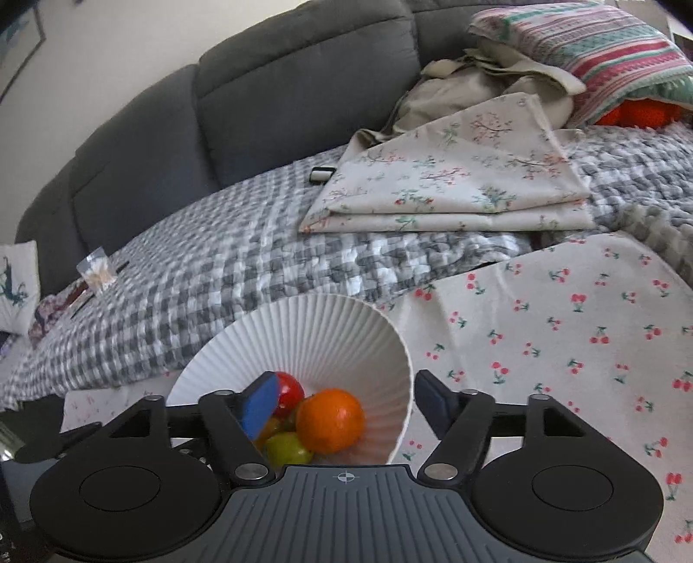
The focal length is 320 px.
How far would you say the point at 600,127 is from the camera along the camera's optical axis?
324 millimetres

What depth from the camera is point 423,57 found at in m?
0.575

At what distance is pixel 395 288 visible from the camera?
0.282 metres

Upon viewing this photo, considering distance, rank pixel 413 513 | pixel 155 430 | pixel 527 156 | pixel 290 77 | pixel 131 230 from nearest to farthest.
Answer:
pixel 413 513 < pixel 155 430 < pixel 527 156 < pixel 290 77 < pixel 131 230

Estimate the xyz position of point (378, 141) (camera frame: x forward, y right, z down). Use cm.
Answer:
(51.3, 5.4, -27.4)

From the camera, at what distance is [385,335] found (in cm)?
22.4

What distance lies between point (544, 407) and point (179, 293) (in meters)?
0.379

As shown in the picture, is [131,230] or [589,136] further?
[131,230]

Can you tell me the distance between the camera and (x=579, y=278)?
8.38 inches

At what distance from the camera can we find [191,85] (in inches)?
26.88

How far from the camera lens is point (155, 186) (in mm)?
738

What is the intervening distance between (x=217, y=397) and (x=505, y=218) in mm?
278

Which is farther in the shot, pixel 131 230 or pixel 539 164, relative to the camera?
pixel 131 230

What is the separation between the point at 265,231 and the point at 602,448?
393 millimetres

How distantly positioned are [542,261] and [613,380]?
0.119 m

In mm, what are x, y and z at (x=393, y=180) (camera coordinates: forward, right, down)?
(345, 52, -133)

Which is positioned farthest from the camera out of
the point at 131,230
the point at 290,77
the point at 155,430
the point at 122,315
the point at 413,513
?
the point at 131,230

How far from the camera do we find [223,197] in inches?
25.88

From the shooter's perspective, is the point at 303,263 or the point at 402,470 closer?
the point at 402,470

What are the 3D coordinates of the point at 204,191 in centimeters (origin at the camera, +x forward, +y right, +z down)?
(75.7, -37.5, -28.4)

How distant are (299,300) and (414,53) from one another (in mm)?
654

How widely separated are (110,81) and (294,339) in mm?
1226

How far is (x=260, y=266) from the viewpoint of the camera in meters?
0.336
